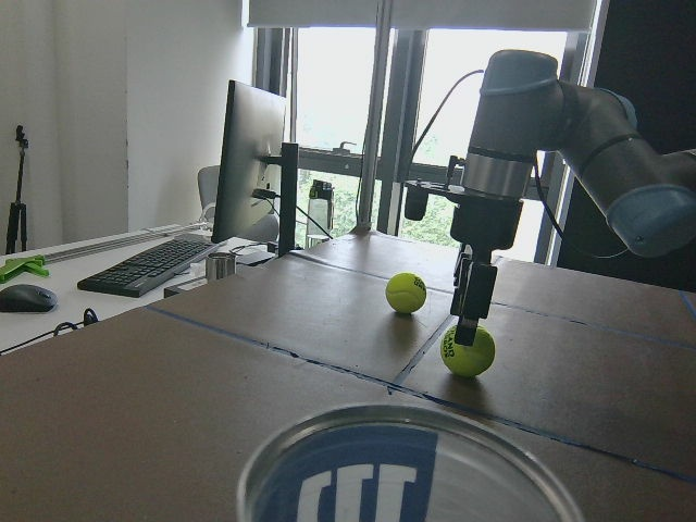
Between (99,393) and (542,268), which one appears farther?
(542,268)

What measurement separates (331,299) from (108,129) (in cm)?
167.6

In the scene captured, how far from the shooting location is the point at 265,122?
1181 millimetres

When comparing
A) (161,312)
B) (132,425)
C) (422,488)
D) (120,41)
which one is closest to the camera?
(422,488)

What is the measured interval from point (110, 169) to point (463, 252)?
77.14 inches

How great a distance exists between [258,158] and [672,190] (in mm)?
878

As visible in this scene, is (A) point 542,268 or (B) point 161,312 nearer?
(B) point 161,312

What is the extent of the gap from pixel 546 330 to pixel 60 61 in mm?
2195

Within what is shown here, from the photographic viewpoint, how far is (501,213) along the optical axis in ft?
1.748

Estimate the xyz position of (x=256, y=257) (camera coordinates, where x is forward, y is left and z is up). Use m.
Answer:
(1.351, 0.247, 0.018)

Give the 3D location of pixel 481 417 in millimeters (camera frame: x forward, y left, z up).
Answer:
(547, -143, -166)

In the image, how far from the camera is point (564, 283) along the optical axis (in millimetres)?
1113

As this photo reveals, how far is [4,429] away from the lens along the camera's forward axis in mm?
448

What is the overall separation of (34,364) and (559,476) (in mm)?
555

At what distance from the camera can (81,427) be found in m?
0.462

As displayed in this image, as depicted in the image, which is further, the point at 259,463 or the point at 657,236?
the point at 657,236

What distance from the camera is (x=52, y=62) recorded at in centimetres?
210.5

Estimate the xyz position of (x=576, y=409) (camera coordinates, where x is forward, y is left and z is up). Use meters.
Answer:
(0.583, -0.263, -0.168)

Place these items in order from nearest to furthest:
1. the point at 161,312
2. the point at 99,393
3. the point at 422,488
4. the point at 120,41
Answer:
the point at 422,488 < the point at 99,393 < the point at 161,312 < the point at 120,41

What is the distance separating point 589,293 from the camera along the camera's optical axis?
105.5 centimetres

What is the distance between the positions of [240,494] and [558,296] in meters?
0.805

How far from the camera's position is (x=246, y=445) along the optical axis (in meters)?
0.461

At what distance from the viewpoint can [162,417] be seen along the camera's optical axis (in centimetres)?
49.1
